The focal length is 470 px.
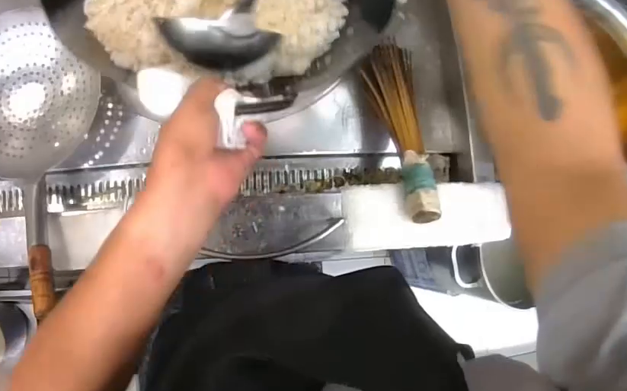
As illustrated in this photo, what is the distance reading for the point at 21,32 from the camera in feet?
1.934

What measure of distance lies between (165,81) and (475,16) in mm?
253

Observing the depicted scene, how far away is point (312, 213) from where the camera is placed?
2.195 feet

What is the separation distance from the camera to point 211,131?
1.162 ft

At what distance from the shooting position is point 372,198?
0.684 m

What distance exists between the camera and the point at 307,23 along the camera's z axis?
56.0cm

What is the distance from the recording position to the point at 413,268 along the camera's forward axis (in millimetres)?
1354

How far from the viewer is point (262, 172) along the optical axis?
74.6 cm

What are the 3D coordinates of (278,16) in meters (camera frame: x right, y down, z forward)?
(-0.037, -0.230, 0.569)

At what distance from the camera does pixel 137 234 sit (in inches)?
12.45

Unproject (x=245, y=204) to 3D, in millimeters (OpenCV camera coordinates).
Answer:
(-95, 12, 646)

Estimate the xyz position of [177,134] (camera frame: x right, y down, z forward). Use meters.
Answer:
(-0.099, -0.046, 0.334)

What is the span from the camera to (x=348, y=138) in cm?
78.2
